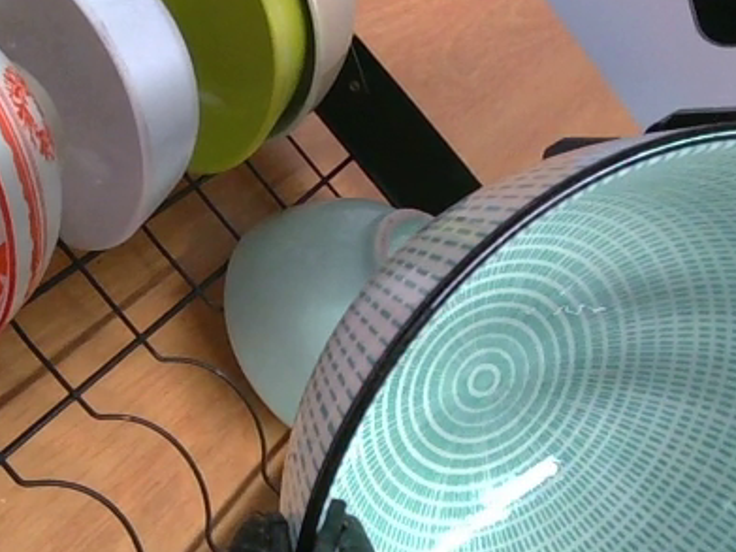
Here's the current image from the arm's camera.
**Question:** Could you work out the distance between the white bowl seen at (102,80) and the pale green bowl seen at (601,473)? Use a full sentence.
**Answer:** The distance separating the white bowl seen at (102,80) and the pale green bowl seen at (601,473) is roughly 17.4 centimetres.

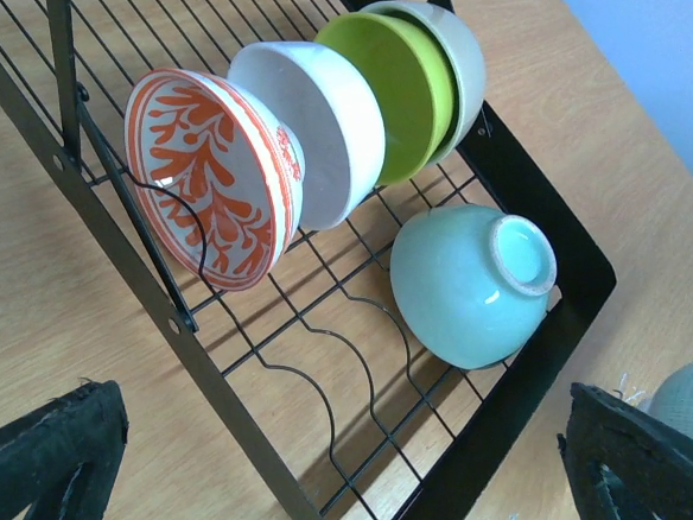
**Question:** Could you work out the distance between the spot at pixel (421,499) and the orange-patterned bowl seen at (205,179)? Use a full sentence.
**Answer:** The distance separating the spot at pixel (421,499) and the orange-patterned bowl seen at (205,179) is roughly 23.5 centimetres.

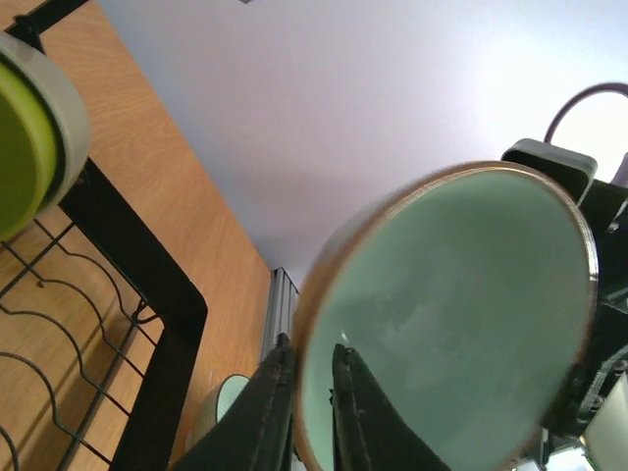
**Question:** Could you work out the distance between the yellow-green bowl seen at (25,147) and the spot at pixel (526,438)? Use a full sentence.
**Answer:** The distance separating the yellow-green bowl seen at (25,147) and the spot at pixel (526,438) is roughly 26.2 centimetres.

